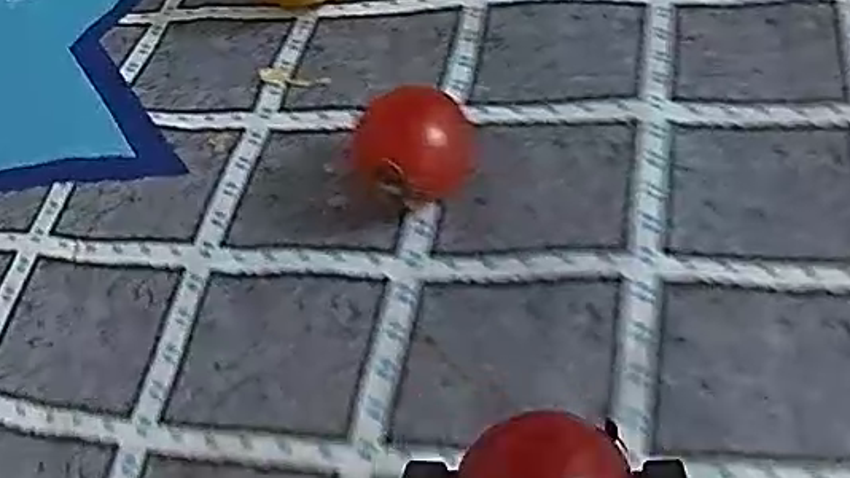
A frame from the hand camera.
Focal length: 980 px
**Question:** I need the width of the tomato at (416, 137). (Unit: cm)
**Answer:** About 2.3cm across.

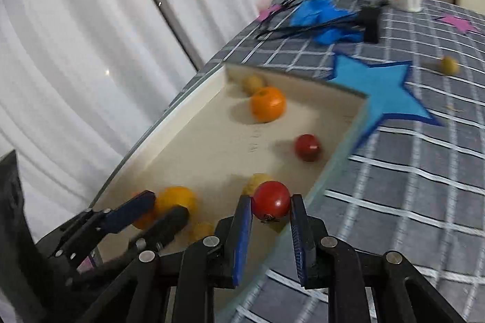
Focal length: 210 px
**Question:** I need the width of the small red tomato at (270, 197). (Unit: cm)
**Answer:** About 2.0cm across.

